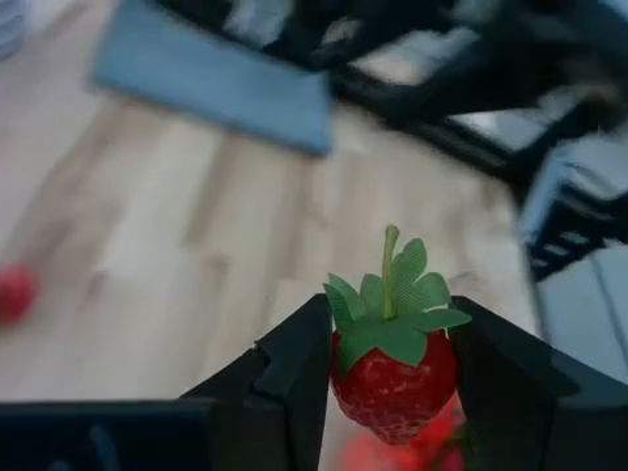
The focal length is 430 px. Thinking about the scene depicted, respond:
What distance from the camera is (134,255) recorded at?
327mm

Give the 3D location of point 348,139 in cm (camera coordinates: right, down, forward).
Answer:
(4.3, -11.6, 51.2)

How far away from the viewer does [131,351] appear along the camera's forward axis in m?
0.292

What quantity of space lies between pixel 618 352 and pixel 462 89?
2.262 metres

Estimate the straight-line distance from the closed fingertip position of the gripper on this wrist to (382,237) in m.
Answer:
0.346

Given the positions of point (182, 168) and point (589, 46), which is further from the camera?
point (182, 168)

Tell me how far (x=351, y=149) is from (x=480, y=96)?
1.048 feet

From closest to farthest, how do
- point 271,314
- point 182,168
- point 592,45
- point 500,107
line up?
point 592,45 < point 500,107 < point 271,314 < point 182,168

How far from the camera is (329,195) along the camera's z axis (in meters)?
0.448

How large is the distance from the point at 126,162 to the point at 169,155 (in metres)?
0.038

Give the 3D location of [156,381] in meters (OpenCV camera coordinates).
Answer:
(-0.103, 0.096, 0.287)

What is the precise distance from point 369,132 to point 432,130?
101 mm

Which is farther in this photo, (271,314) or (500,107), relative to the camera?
(271,314)

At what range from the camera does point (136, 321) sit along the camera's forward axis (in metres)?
0.303

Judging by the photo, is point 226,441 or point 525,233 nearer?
point 226,441

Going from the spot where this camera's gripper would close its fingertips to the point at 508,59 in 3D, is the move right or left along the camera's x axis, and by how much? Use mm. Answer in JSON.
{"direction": "right", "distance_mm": 63}

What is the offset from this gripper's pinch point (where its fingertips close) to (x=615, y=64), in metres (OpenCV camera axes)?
(0.092, -0.083, 0.038)

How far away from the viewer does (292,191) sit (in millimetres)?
430

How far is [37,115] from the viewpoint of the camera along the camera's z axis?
1.168 feet

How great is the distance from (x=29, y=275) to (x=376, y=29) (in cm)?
26.6

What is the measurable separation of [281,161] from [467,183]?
0.916ft

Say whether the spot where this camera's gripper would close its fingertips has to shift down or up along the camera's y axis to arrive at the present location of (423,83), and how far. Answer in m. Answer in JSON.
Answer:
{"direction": "up", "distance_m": 0.089}

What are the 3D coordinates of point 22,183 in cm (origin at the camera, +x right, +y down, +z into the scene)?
(-20.9, -3.7, 32.2)

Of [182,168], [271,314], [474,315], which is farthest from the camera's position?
[182,168]

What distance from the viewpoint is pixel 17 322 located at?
0.274 meters

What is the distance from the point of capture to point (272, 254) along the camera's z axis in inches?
14.96

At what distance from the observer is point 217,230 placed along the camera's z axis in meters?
0.368
